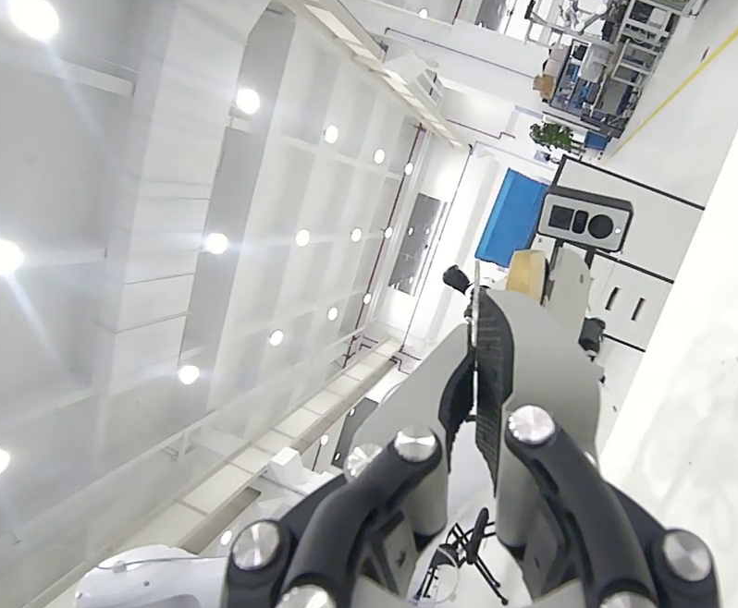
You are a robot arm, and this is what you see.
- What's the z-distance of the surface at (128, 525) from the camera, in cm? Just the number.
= 418
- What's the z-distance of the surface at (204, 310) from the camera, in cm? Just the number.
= 427
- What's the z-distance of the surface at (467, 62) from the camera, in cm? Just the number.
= 462
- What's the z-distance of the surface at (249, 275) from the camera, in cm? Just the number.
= 451
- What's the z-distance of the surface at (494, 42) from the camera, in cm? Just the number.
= 450
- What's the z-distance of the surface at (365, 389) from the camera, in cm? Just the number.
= 602
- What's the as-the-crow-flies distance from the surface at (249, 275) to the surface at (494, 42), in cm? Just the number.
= 341
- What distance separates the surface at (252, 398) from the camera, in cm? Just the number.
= 506
